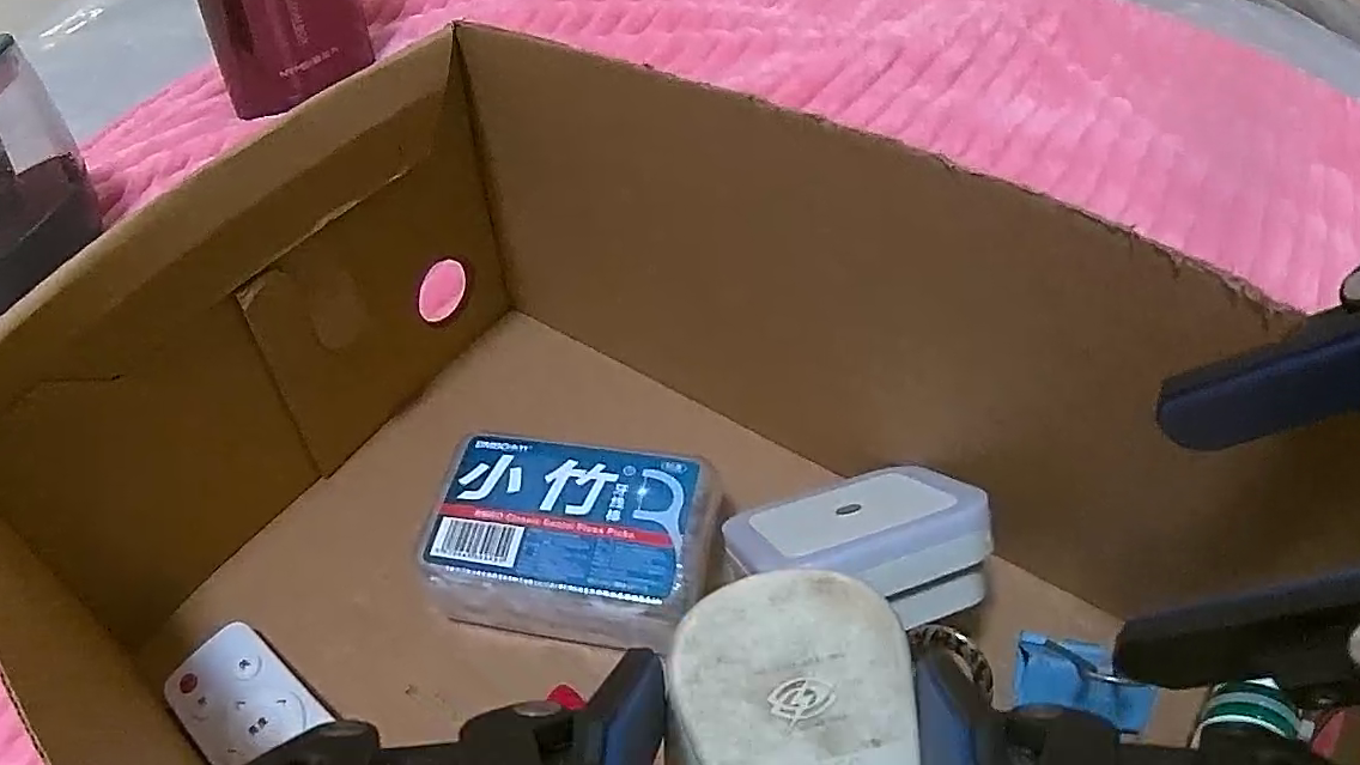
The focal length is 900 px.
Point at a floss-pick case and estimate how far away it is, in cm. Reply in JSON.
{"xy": [572, 533], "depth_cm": 24.7}
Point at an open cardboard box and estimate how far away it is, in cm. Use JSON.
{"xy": [815, 222], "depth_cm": 23.5}
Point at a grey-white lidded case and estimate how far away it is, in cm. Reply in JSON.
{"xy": [863, 539], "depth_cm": 22.4}
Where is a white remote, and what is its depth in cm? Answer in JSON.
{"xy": [235, 688], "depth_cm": 22.8}
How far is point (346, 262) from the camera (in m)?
0.263
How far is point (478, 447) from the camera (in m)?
0.266
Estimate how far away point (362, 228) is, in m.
0.263
